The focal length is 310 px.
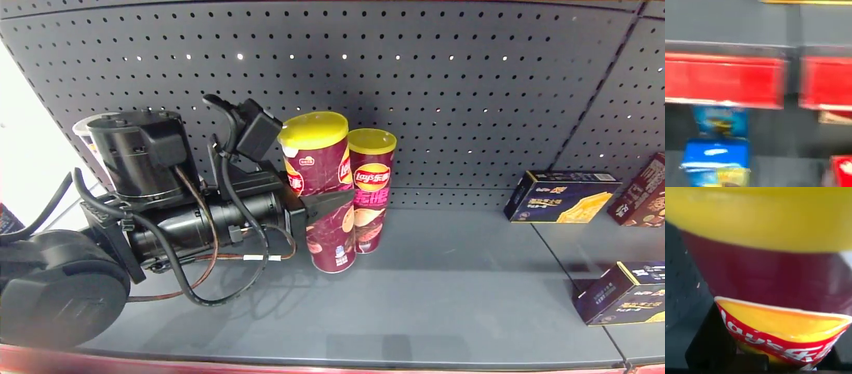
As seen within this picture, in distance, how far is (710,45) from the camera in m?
0.221

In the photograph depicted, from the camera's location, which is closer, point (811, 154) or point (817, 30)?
point (817, 30)

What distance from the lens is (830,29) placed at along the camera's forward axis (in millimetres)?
228

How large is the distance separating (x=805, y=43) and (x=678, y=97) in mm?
104

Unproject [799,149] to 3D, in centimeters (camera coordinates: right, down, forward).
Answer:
(7.8, 10.6, 60.7)

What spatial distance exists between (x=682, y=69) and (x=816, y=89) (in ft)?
0.321

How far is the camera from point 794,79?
0.229 m

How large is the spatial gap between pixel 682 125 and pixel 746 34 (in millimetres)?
425

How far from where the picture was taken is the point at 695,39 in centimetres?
22.3

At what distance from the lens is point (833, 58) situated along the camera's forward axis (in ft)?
0.708

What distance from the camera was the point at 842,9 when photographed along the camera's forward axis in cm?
24.2

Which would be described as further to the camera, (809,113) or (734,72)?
(809,113)

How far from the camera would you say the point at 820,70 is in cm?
21.8

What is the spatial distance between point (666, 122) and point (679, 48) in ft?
1.388

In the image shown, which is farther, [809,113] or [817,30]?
[809,113]

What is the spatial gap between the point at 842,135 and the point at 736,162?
0.255 m

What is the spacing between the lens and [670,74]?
0.741 feet

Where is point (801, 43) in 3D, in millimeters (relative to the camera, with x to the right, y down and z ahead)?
(31, -36, 220)

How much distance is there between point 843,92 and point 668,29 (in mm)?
138

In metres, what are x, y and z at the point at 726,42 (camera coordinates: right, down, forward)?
(-0.024, -0.037, 0.222)

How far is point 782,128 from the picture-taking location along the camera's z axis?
24.77 inches
